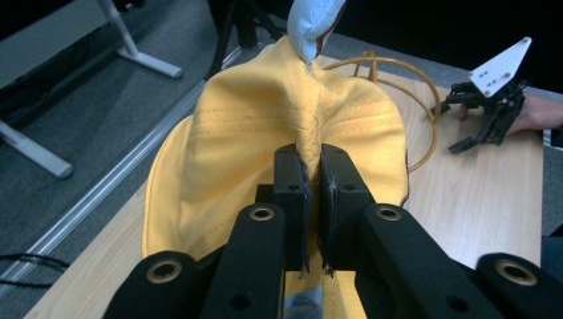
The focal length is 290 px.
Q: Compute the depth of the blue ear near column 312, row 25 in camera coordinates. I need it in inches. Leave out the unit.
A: 4.1
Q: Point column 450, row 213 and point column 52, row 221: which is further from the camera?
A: point column 52, row 221
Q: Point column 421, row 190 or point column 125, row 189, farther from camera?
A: point column 125, row 189
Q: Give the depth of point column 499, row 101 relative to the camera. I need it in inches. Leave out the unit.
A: 17.2
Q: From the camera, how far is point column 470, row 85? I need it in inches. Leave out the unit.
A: 19.7
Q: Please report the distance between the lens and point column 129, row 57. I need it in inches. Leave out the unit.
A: 68.0
